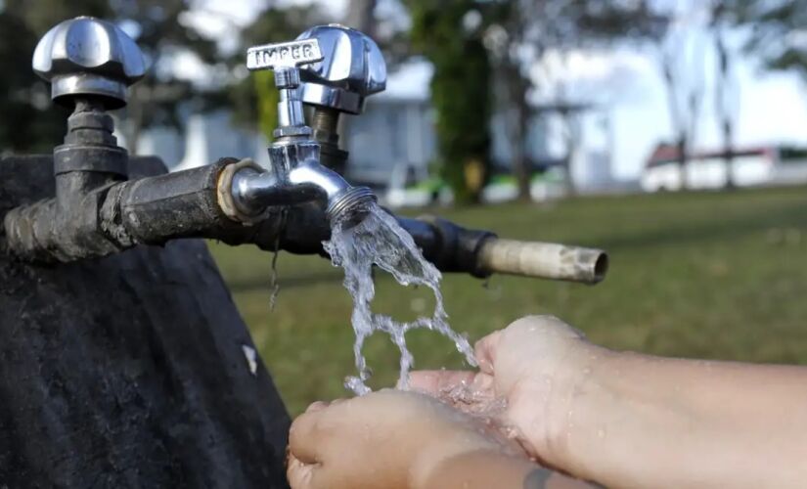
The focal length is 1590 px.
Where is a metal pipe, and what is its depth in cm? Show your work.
Pixel: (543, 260)
Opposite edges: (478, 253), (607, 267)
Apparent span = sqrt((607 - 478)^2 + (267 - 253)^2) = 130 px
Physical span ≈ 8.1 cm
Distance from the camera = focal length * physical span / apparent span = 1590 * 8.1 / 130 = 99.1 cm
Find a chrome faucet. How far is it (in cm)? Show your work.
Pixel: (293, 147)
Opposite edges: (278, 45), (301, 201)
Apparent span = sqrt((301 - 278)^2 + (201 - 45)^2) = 158 px
Physical span ≈ 7.8 cm
Distance from the camera = focal length * physical span / apparent span = 1590 * 7.8 / 158 = 78.5 cm
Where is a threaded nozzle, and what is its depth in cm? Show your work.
Pixel: (350, 206)
Opposite edges: (328, 220), (373, 193)
Apparent span = sqrt((373 - 328)^2 + (220 - 193)^2) = 52 px
Physical span ≈ 2.5 cm
Distance from the camera = focal length * physical span / apparent span = 1590 * 2.5 / 52 = 76.4 cm
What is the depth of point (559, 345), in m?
0.83
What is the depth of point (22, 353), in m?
0.88
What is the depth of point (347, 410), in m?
0.75
